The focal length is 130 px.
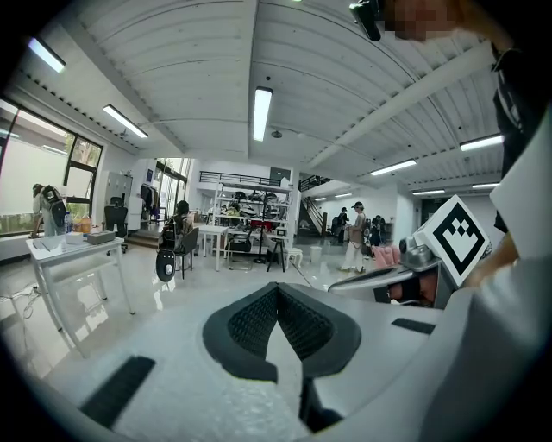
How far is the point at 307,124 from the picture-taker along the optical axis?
212.5 cm

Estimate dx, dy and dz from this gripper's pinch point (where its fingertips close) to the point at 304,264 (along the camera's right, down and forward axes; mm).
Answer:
(729, 1102, 3015)

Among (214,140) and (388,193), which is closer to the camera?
(214,140)

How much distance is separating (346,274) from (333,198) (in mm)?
3538

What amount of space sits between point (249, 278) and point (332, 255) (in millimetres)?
3142

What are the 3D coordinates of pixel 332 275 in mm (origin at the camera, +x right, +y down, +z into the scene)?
(1216, 1224, 2527)

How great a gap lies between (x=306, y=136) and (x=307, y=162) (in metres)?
1.824

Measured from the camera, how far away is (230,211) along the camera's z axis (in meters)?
3.109

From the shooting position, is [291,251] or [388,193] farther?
[388,193]

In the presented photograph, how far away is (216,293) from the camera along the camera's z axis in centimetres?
155.4

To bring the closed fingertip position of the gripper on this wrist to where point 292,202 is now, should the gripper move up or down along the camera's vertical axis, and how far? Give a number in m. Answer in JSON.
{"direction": "up", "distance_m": 0.515}

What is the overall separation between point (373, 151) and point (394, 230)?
3049 millimetres

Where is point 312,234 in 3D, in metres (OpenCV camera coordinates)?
(1.444, 0.617, 4.936)

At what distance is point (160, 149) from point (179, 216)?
3086mm

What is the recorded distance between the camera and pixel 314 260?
10.963ft

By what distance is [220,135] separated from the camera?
8.585ft

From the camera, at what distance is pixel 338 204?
5103 mm

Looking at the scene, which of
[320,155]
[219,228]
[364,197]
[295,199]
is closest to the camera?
[219,228]

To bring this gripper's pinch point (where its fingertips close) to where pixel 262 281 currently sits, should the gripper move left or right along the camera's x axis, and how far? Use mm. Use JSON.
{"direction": "left", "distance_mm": 224}

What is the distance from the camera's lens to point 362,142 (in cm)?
229.7

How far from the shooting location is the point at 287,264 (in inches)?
107.64

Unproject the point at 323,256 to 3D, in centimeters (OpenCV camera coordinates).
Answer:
(149.0, 120.4, 387.3)

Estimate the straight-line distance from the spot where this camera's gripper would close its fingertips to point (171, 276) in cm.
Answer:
212.6

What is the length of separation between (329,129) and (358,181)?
2.948 meters

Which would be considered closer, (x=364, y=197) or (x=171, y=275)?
(x=171, y=275)

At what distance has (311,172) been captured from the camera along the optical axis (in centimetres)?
396.5

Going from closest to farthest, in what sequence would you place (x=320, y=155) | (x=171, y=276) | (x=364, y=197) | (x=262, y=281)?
(x=171, y=276) → (x=262, y=281) → (x=320, y=155) → (x=364, y=197)
